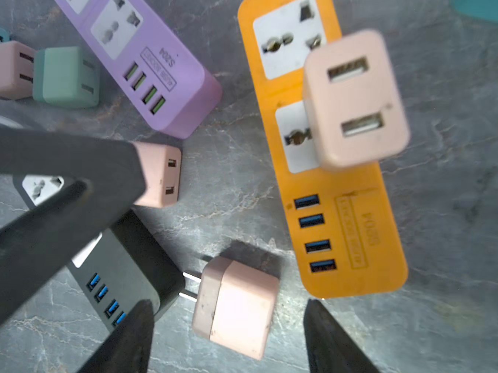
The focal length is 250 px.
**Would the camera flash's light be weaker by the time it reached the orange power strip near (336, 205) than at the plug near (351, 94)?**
yes

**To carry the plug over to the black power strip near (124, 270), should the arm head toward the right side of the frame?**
no

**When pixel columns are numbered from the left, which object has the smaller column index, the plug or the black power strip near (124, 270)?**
the black power strip

